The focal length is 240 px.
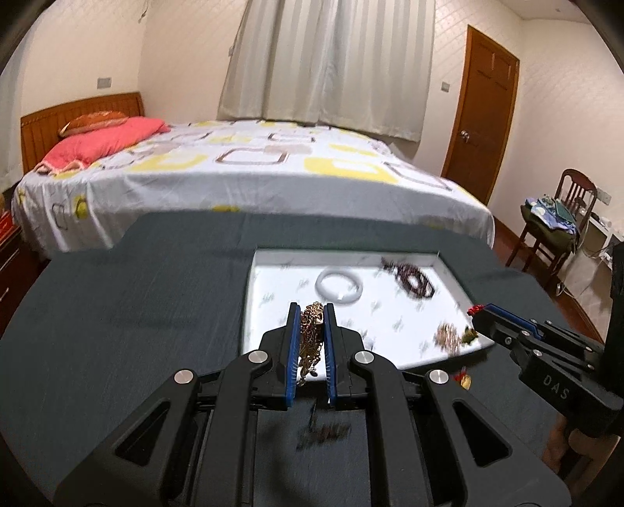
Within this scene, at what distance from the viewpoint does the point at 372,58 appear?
1.368 m

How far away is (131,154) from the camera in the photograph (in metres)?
0.754

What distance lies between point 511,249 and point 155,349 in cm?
270.2

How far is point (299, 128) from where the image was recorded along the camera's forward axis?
150.5 cm

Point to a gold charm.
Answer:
(464, 380)

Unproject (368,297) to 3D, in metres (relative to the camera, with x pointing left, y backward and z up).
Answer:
(-0.082, -0.340, -0.066)

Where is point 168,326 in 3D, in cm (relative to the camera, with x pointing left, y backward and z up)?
(17.9, -25.0, -9.3)

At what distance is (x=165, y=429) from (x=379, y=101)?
80.69 inches

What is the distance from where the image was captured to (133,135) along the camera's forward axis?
0.946 m

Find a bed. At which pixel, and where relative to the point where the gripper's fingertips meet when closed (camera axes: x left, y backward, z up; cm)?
(233, 172), offset (19.7, -42.9, 23.5)

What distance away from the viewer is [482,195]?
2.176 m

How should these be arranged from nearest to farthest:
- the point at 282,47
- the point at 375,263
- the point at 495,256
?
the point at 375,263 < the point at 495,256 < the point at 282,47

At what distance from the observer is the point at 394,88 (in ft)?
4.981

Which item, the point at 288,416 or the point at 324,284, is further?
the point at 324,284

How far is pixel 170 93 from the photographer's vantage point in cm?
145.3

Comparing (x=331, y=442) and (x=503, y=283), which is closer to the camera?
(x=331, y=442)

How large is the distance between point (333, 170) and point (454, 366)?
0.536m

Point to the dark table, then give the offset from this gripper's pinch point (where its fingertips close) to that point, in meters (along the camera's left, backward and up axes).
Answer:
(117, 312), offset (0.269, -0.114, -0.049)

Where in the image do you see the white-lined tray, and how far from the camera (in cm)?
[268,288], 33.1 cm

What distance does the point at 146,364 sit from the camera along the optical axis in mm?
201

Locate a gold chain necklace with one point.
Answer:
[309, 343]

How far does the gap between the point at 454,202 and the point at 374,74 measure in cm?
150.2
